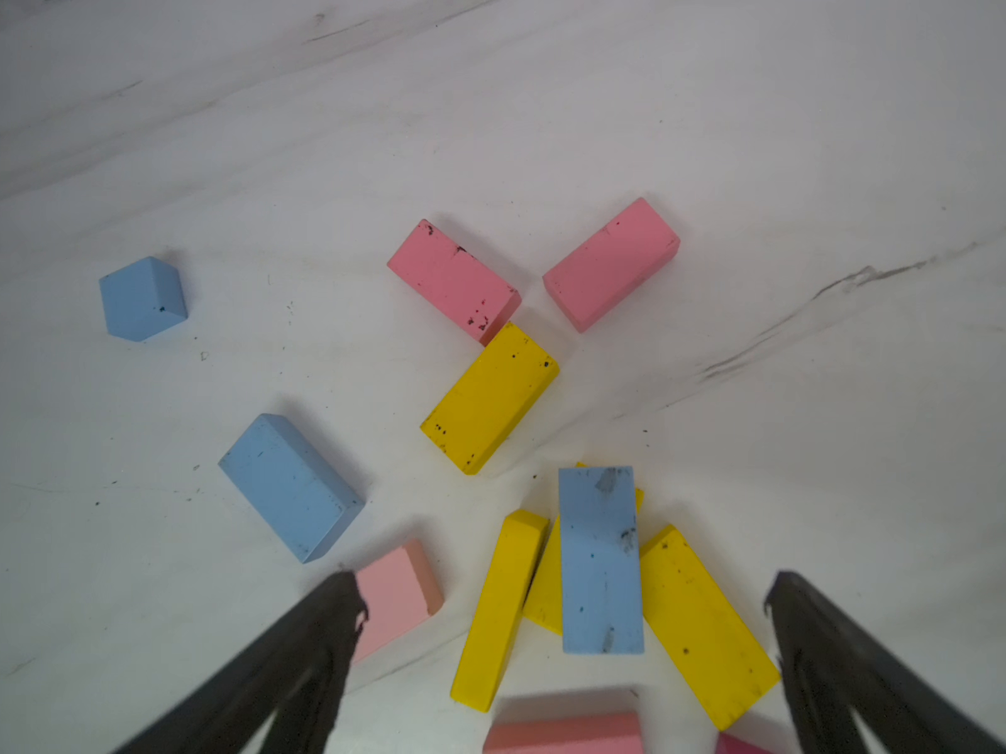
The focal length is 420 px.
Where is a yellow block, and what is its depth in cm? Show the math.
Pixel: (496, 391)
Opposite edges: (445, 453), (536, 344)
Size in pixels = √((536 − 445)² + (453 − 344)²) = 142 px
True size ≈ 6.0 cm
Depth = focal length × true size / size in pixels = 420 × 6.0 / 142 = 17.7 cm
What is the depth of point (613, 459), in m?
0.193
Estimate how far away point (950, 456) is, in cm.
18.3
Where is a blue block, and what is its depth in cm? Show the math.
Pixel: (304, 498)
Opposite edges: (242, 434), (338, 537)
Size in pixels = √((338 − 242)² + (537 − 434)²) = 141 px
True size ≈ 6.2 cm
Depth = focal length × true size / size in pixels = 420 × 6.2 / 141 = 18.5 cm
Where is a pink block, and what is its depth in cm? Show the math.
Pixel: (442, 271)
Opposite edges: (404, 242), (505, 322)
Size in pixels = √((505 − 404)² + (322 − 242)²) = 129 px
True size ≈ 6.3 cm
Depth = focal length × true size / size in pixels = 420 × 6.3 / 129 = 20.5 cm
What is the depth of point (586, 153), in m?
0.228
